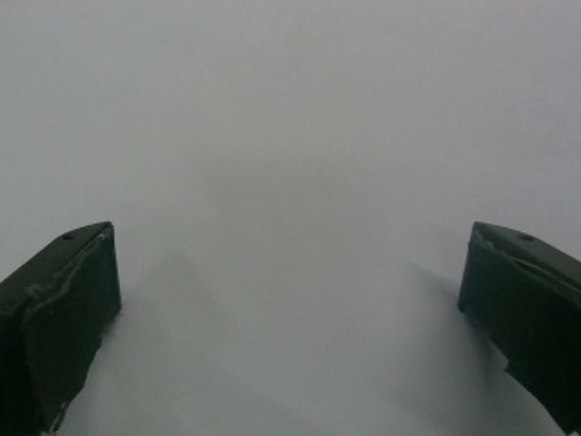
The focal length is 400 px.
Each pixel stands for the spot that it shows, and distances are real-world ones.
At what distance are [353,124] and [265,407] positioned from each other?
0.101 meters

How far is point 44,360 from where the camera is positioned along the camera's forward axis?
0.188ft

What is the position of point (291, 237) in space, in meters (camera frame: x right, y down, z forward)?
(0.000, 0.006, 0.115)

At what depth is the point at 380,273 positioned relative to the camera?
11.0cm

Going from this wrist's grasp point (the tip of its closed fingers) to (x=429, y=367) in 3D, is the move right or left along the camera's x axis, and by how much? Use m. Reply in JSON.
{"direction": "right", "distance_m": 0.034}

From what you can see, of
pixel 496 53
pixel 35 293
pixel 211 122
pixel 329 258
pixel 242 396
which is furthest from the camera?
pixel 496 53

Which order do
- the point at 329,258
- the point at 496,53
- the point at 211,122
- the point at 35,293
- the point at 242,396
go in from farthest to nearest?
the point at 496,53 > the point at 211,122 > the point at 329,258 > the point at 242,396 > the point at 35,293

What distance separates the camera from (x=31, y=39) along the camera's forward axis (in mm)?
171

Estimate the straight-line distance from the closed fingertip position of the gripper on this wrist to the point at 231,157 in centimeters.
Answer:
3.8

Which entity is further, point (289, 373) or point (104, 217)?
point (104, 217)

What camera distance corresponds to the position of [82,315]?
69mm

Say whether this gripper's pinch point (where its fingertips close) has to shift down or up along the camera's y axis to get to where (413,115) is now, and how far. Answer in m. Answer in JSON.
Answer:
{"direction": "up", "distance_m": 0.045}

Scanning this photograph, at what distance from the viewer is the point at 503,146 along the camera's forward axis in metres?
0.143

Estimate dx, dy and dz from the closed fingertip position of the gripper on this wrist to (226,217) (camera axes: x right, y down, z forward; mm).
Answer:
(-18, -7, 5)

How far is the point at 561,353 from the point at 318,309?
0.051 metres

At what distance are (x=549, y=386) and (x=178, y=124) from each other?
0.415 ft

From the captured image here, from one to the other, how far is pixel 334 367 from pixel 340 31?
153mm

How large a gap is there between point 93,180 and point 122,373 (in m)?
0.064

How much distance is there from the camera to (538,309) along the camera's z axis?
0.070 m

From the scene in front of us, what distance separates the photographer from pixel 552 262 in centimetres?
7.1

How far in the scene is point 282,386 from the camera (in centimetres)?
9.0

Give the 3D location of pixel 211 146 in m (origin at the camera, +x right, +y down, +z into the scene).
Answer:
(-0.028, -0.025, 0.135)

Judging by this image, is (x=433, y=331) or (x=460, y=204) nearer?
(x=433, y=331)

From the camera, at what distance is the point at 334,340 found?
0.097m

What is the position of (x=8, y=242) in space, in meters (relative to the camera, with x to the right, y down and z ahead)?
(-0.082, 0.007, 0.107)

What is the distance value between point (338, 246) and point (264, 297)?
26 mm
